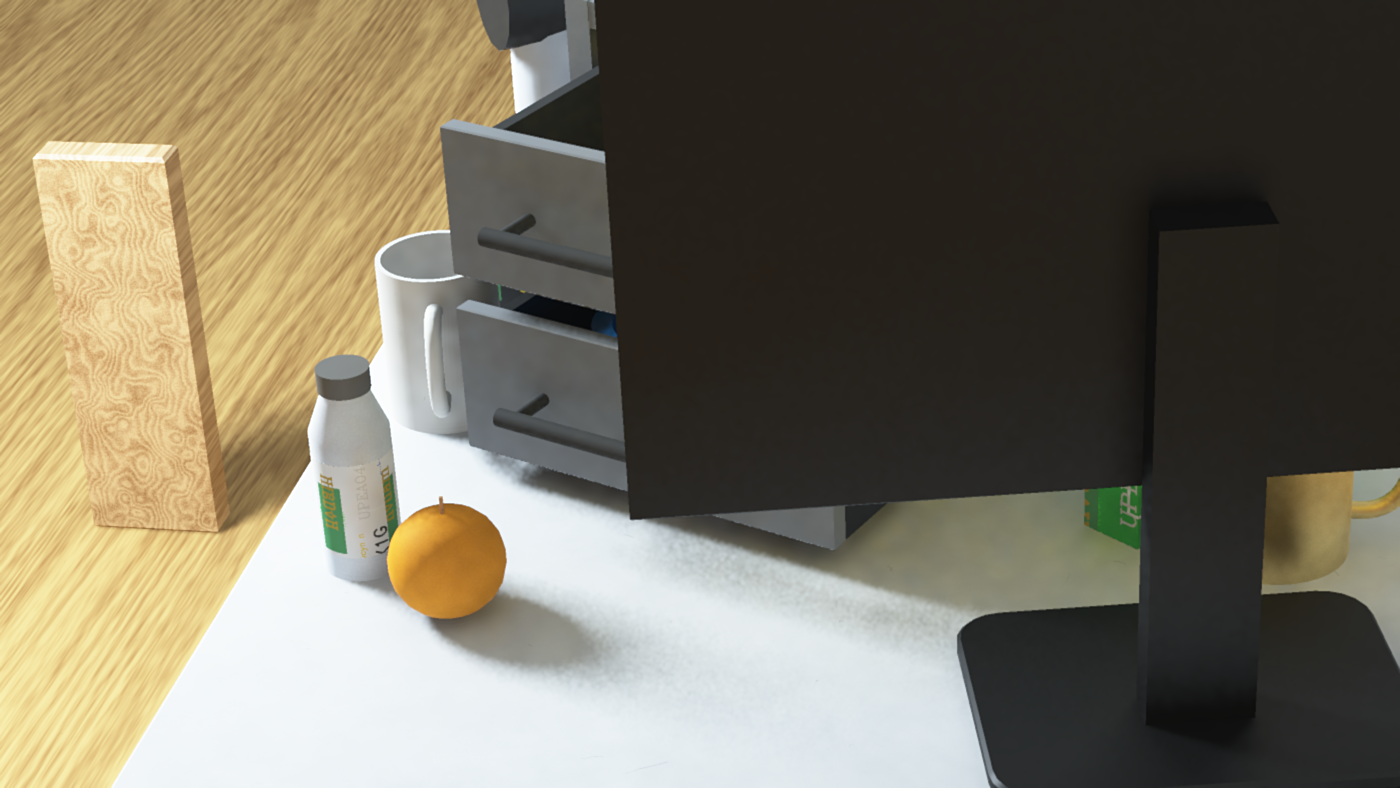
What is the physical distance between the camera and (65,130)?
4251 millimetres

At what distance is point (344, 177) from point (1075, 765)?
2755 millimetres

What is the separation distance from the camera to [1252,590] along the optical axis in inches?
55.69

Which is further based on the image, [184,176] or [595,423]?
[184,176]

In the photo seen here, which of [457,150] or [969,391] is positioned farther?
[457,150]

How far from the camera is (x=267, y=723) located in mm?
1505

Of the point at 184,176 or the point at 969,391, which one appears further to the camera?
the point at 184,176

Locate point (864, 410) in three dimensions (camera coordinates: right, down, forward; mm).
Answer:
(78, 8, 1387)

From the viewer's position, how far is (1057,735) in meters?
1.44

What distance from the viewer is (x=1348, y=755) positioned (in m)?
1.42

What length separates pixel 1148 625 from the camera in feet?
4.66

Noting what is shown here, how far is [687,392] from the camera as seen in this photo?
4.521 feet

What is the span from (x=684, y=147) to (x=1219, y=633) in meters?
0.36

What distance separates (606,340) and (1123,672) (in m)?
0.35

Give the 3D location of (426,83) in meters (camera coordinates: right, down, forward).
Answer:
(-0.408, -0.463, 4.347)

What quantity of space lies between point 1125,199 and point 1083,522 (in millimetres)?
343

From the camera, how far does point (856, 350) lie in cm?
137.2
